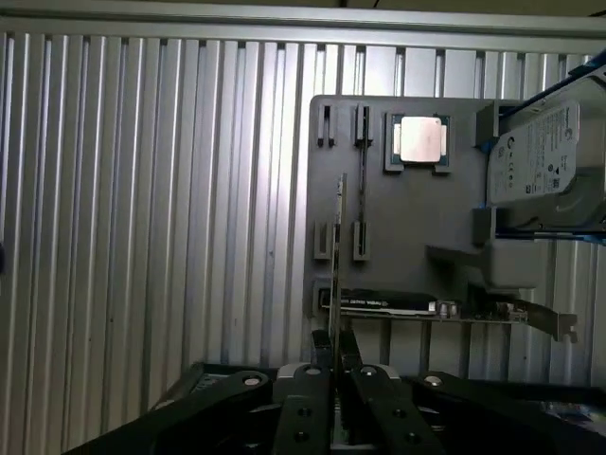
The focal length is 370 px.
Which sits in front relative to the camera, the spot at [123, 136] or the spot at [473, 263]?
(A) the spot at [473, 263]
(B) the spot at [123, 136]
A
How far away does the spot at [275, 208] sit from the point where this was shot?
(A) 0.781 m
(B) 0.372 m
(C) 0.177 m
B
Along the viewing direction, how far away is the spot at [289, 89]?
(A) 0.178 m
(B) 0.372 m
B
